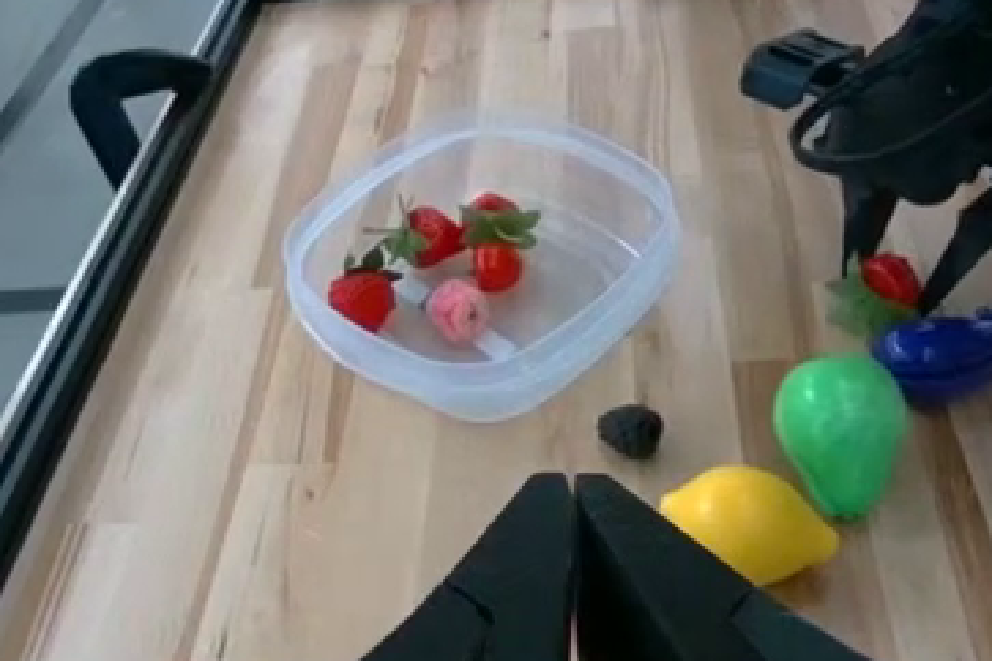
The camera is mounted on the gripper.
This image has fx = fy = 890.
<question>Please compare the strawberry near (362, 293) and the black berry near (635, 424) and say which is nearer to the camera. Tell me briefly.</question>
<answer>The black berry, by the look of it.</answer>
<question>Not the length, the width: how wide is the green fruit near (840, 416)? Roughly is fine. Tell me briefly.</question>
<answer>It measures about 2 in.</answer>
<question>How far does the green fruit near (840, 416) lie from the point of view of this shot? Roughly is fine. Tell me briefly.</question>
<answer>13 in, roughly.</answer>
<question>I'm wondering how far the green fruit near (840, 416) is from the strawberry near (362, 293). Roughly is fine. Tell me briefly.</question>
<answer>Close to 10 in.</answer>
